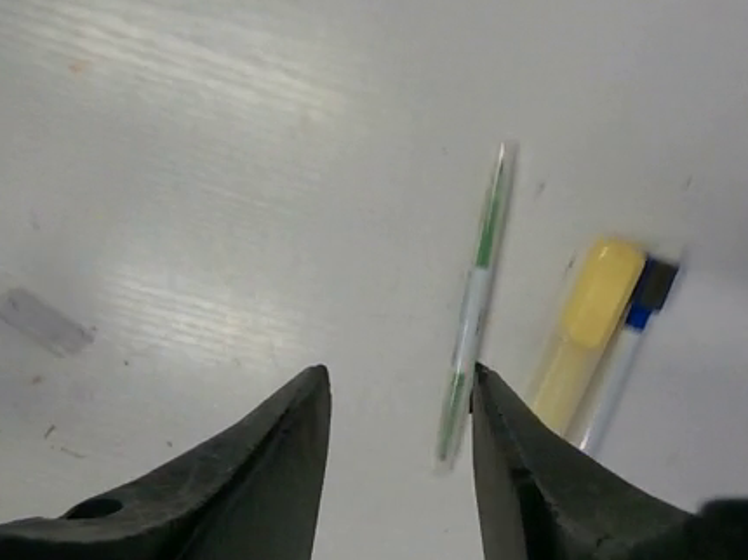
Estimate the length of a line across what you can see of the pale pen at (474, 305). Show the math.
Actual size ≈ 14.8 cm
Edge pixels: (442, 467), (508, 143)
Apparent size = √((508 − 442)² + (467 − 143)²) = 331 px
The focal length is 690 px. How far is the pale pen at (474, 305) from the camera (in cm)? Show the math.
Distance = focal length × actual size / apparent size = 690 × 14.8 / 331 = 30.9 cm
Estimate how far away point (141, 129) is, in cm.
29.7
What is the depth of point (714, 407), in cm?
29.9
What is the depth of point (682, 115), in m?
0.275
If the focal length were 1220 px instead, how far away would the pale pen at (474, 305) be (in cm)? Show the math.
Distance = focal length × actual size / apparent size = 1220 × 14.8 / 331 = 54.5 cm
